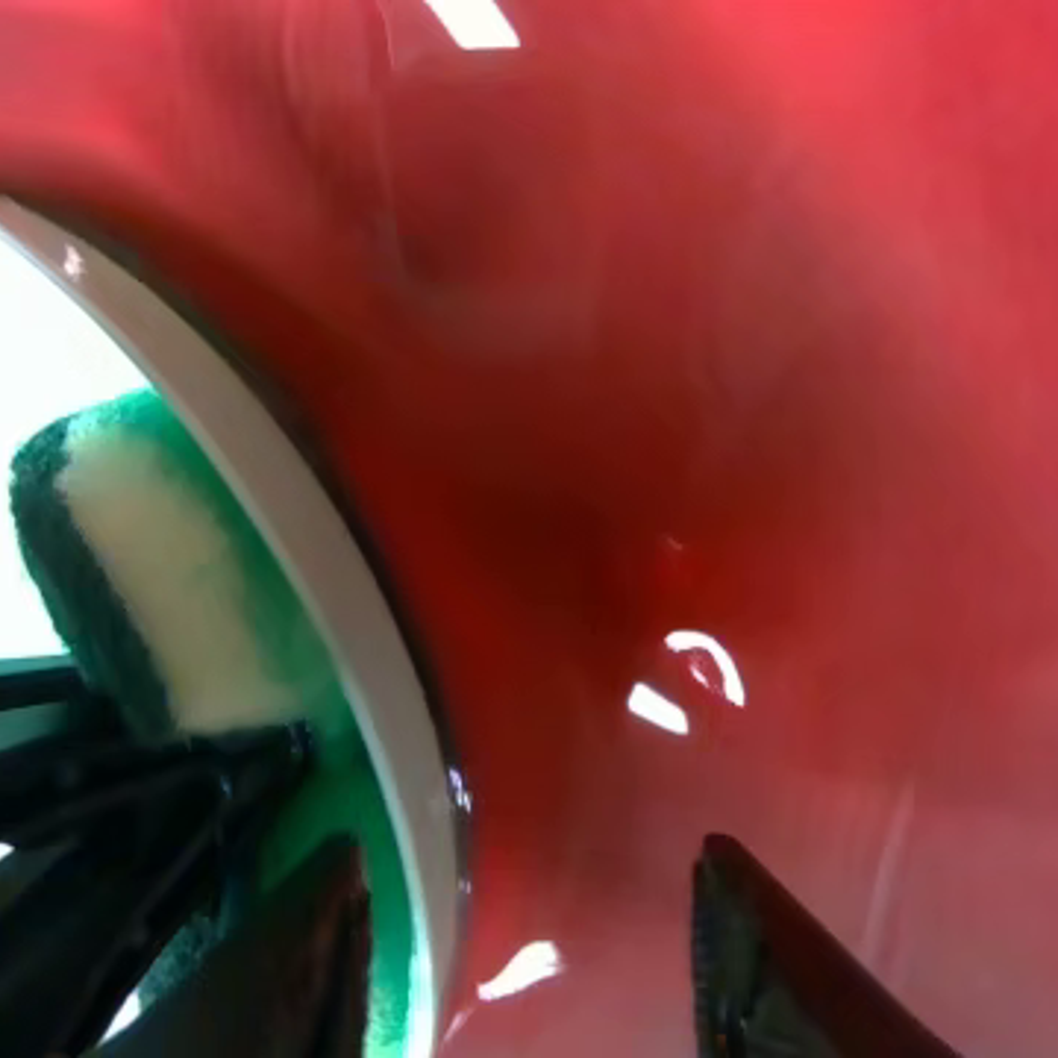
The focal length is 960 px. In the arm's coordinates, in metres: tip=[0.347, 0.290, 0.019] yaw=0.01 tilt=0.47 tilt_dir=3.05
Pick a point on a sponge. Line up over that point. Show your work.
Sponge: at (168, 598)
Where the gripper would land: (623, 741)
Error right in the picture ≈ -0.048 m
Error up in the picture ≈ 0.018 m
Picture right, in the arm's axes = (cos(yaw), sin(yaw)) = (cos(0.01), sin(0.01)) = (1.000, 0.010)
Picture up, in the arm's axes = (-sin(yaw), cos(yaw)) = (-0.010, 1.000)
Move = error right * picture right + error up * picture up = -0.048 * (1.000, 0.010) + 0.018 * (-0.010, 1.000) = (-0.048, 0.018) m
New position = tip + move = (0.347, 0.290) + (-0.048, 0.018) = (0.299, 0.308) m
Distance to move = sqrt((-0.048)^2 + 0.018^2) = 0.051 m
Lined up already (within 0.02 m)? 0.051 >= 0.02, so no
